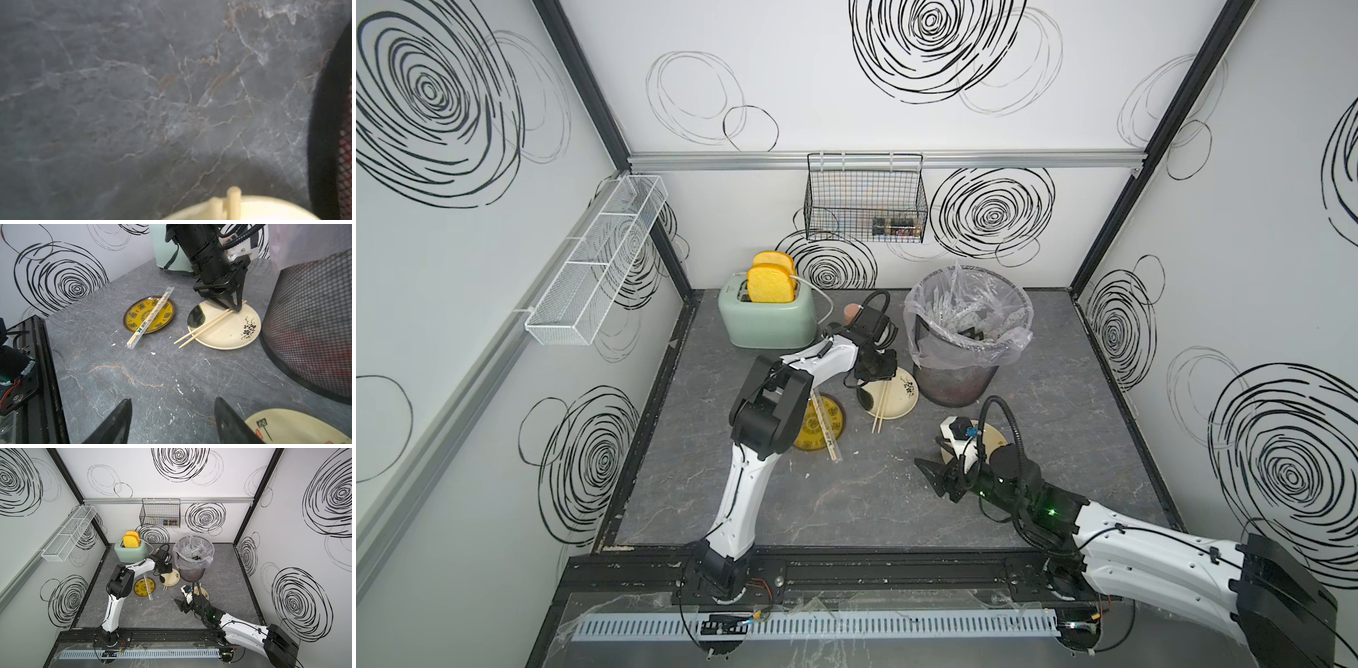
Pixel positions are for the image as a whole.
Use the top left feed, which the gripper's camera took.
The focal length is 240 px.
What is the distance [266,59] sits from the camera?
108mm

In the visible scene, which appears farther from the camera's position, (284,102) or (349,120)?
(284,102)

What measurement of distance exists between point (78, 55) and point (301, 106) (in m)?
0.099

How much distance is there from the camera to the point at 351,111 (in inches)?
3.55

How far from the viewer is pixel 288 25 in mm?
111

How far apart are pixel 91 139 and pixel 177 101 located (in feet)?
0.111

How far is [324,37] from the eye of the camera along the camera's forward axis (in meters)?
0.115

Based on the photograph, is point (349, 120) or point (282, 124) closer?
point (349, 120)

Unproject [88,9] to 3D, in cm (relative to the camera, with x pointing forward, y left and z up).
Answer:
(9.2, 2.9, 3.2)

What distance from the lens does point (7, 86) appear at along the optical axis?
0.087 m

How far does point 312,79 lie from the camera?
11.4cm

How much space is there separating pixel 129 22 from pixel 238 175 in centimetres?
7.4

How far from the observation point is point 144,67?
0.096 m

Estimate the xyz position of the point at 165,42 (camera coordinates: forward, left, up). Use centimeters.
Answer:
(9.8, 0.3, 2.4)

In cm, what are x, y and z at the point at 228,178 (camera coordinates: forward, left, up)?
(10.4, -2.4, -2.9)

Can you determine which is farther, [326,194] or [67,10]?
[326,194]

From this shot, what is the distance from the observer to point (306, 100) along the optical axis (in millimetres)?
113

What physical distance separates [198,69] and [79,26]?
0.044 m

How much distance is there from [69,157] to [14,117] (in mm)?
20

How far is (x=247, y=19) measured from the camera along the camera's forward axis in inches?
4.15
